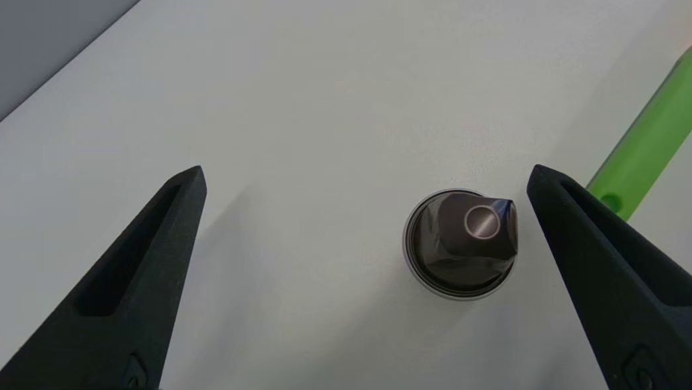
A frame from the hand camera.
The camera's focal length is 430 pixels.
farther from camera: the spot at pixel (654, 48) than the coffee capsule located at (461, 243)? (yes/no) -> yes
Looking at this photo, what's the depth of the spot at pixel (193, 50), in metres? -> about 0.184 m
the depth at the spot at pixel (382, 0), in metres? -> about 0.184 m
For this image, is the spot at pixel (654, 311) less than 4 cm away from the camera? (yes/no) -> no
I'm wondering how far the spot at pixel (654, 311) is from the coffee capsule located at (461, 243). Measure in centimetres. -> about 5.1 cm
